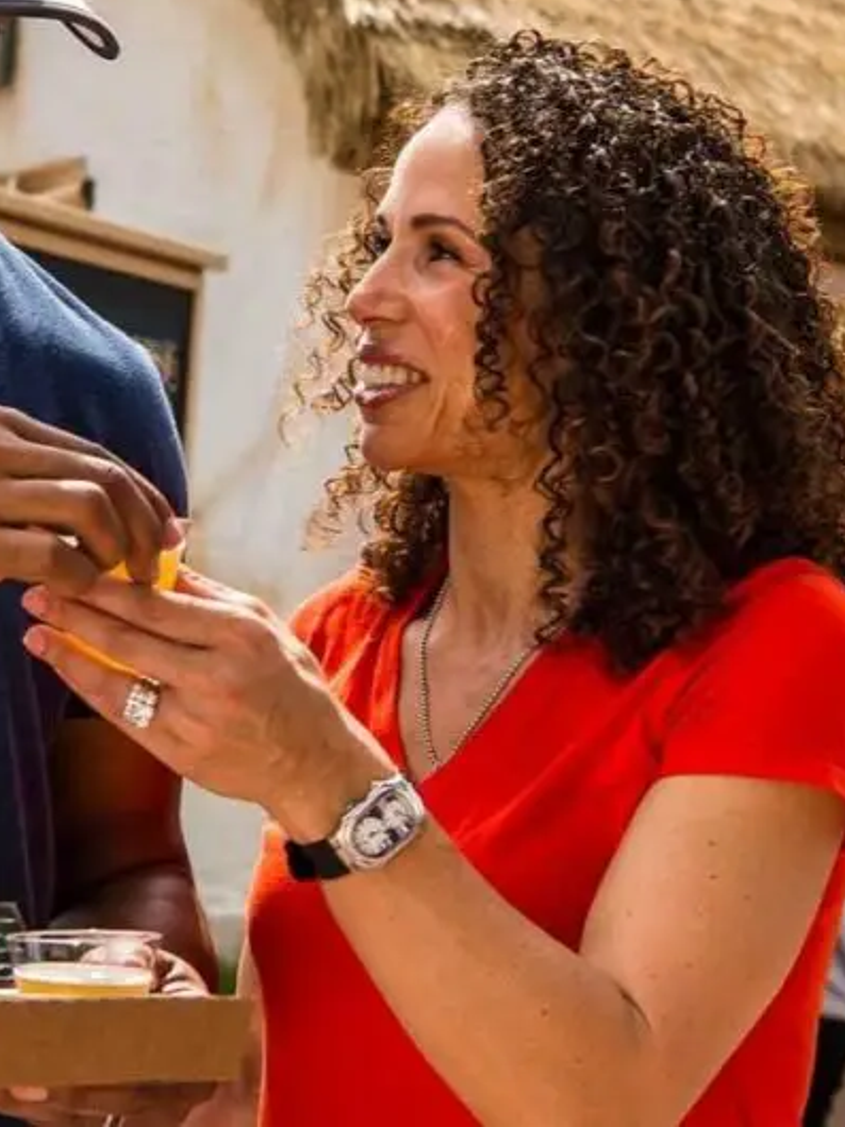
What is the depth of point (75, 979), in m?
2.107
